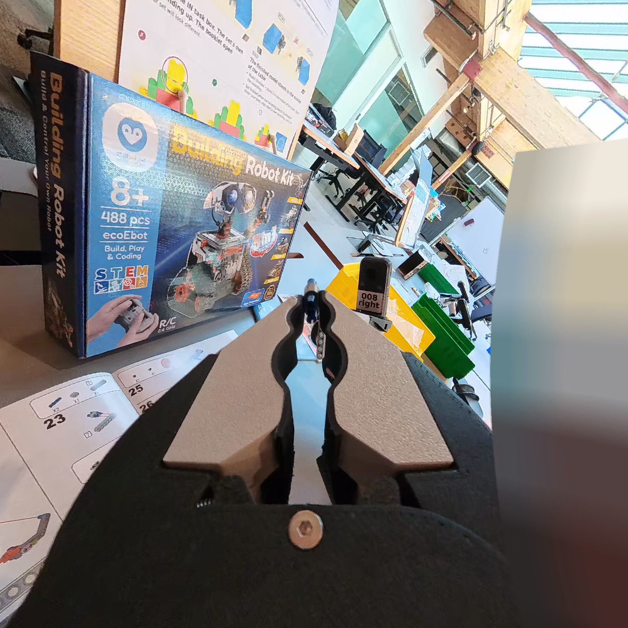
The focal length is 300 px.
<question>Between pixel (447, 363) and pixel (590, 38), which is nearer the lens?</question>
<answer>Pixel (447, 363).</answer>
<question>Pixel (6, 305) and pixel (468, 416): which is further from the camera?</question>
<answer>Pixel (6, 305).</answer>
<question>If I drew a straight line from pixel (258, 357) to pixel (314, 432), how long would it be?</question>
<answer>38.0 cm.</answer>
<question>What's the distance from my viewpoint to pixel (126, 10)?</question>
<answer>25.1 cm.</answer>
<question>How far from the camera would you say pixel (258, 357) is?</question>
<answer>9.4 cm.</answer>
